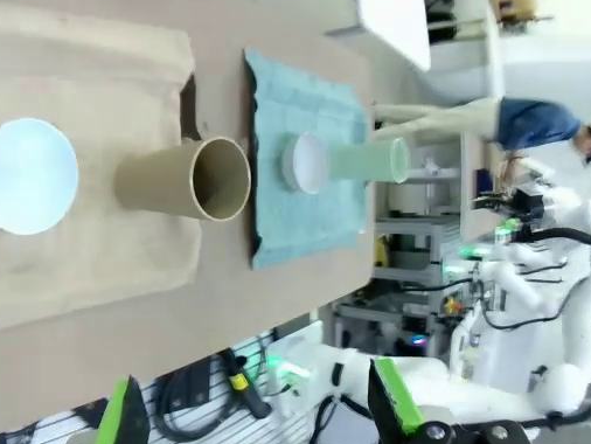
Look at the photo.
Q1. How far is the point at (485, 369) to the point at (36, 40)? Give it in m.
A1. Somewhere around 2.5 metres.

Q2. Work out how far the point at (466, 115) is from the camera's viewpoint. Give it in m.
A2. Estimated at 2.4 metres.

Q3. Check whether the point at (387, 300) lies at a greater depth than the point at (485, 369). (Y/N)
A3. Y.

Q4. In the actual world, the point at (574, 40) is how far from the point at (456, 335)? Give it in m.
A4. ~3.0 metres

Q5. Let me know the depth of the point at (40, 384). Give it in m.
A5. The point at (40, 384) sits about 0.4 metres away.

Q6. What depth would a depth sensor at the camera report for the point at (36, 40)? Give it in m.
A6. It's roughly 0.4 metres from the lens.

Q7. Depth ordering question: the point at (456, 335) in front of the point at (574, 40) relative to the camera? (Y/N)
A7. Y.

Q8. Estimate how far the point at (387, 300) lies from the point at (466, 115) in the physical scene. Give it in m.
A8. Straight line: 1.3 metres.

